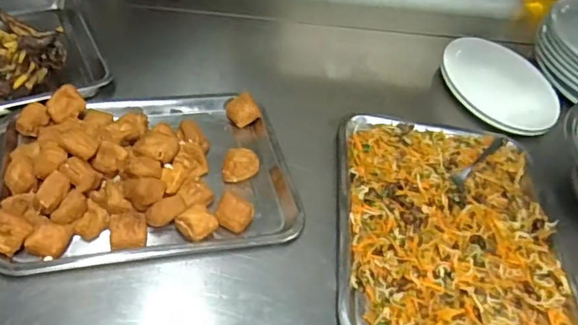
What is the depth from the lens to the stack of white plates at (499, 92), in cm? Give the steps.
Edge pixels: (444, 49), (556, 123)
Real size parallel to the image plane: about 24.9 cm
Size in pixels = sqrt((556 - 444)^2 + (123 - 49)^2) = 134 px
Focal length: about 530 px
Distance = focal length * real size / size in pixels = 530 * 24.9 / 134 = 98.5 cm
